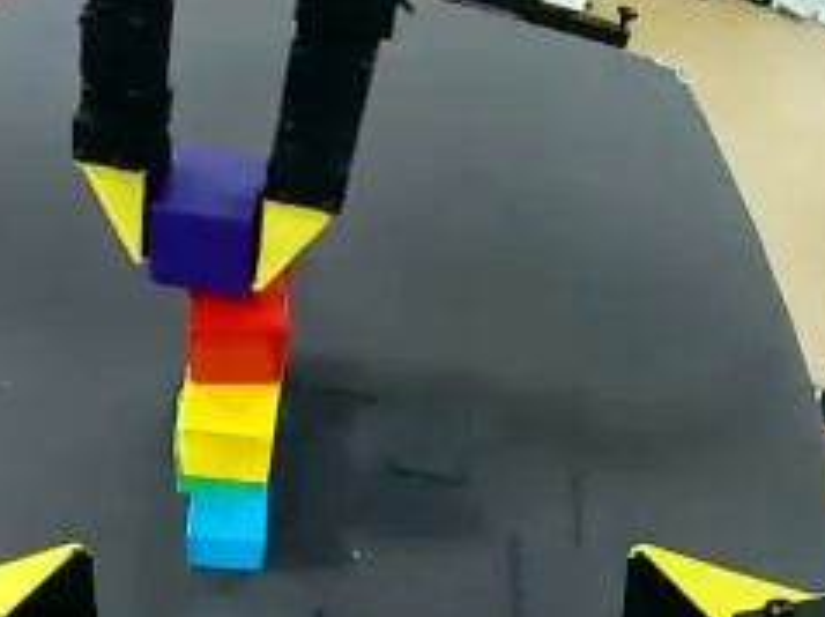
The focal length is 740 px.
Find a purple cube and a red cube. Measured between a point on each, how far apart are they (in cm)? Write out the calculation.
Purple cube: at (213, 188), depth ≈ 20.8 cm
Red cube: at (237, 334), depth ≈ 22.1 cm
Difference in the image plane ≈ 4.3 cm
Depth difference = 22.1 − 20.8 = 1.3 cm
Distance = √(difference in the image plane² + depth difference²) = √(4.3² + 1.3²) = 4.5 cm
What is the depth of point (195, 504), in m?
0.261
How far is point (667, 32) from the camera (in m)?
2.705
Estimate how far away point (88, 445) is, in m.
0.302
